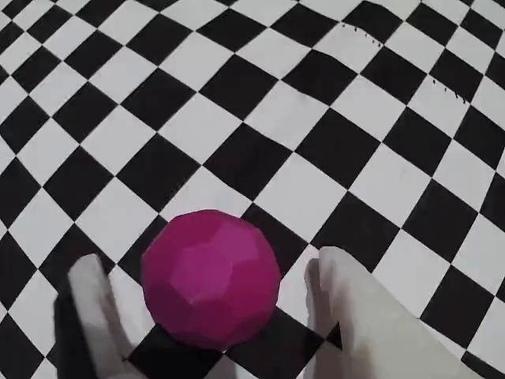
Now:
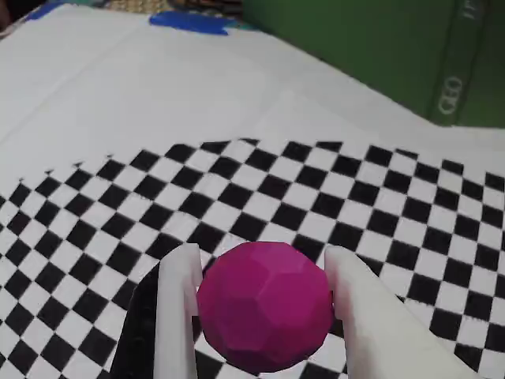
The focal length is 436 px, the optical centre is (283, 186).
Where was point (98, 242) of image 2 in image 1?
[187, 52]
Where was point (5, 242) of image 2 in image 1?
[18, 54]
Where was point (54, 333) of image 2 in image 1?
[71, 225]
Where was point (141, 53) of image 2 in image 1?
out of view
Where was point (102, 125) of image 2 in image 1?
out of view
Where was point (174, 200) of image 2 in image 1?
[335, 7]
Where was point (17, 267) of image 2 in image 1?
[28, 94]
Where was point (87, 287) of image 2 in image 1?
[153, 132]
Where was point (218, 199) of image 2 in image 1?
[408, 21]
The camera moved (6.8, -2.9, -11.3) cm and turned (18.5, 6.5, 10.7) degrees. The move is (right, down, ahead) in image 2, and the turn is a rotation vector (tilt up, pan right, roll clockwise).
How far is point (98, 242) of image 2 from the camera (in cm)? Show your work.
Same point in image 1: (187, 52)
Lens distortion: too large to triangulate
Depth ≈ 26.4 cm
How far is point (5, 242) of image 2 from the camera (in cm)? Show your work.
Same point in image 1: (18, 54)
Lens distortion: too large to triangulate
Depth ≈ 25.5 cm
